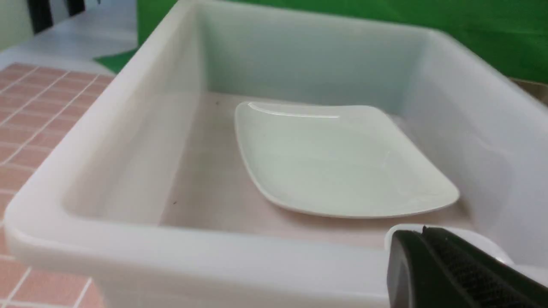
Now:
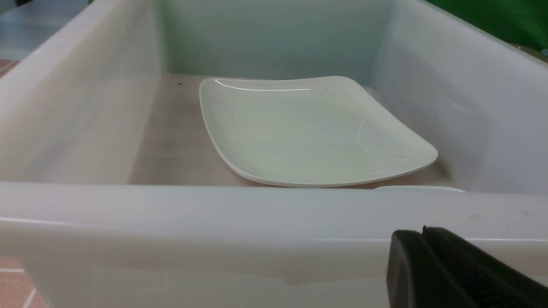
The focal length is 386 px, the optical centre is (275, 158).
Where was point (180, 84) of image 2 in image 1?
[217, 103]
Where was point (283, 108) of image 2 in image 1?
[312, 134]
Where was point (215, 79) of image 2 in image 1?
[250, 103]
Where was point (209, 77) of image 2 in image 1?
[244, 98]
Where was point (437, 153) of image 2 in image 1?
[459, 193]
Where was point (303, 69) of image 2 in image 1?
[335, 97]
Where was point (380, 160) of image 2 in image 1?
[402, 194]
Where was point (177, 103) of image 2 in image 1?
[214, 123]
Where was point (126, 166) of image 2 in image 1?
[166, 183]
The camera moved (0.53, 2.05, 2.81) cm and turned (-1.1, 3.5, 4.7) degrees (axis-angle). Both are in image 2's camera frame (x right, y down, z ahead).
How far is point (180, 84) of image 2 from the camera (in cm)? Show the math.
Same point in image 1: (217, 103)
Lens distortion: small
Without the rotation = (217, 103) rotated by (1.1, -3.5, -4.7) degrees = (188, 101)
Parallax in y = 101 - 84 = 17 px
Pixels from centre = 101 - 158 = -57 px
Depth = (focal length * move down - pixels from centre * move ahead) / parallax = (386 * 2.05 - (-57) * 2.81) / 17 = (791.3 - (-160.17)) / 17 = 951.47 / 17 = 56.0 cm
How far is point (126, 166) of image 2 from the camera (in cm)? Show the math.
Same point in image 1: (166, 183)
Lens distortion: small
Without the rotation = (166, 183) rotated by (1.1, -3.5, -4.7) degrees = (142, 186)
Parallax in y = 186 - 166 = 20 px
Pixels from centre = 186 - 158 = 28 px
Depth = (focal length * move down - pixels from centre * move ahead) / parallax = (386 * 2.05 - 28 * 2.81) / 20 = (791.3 - 78.68) / 20 = 712.62 / 20 = 35.6 cm
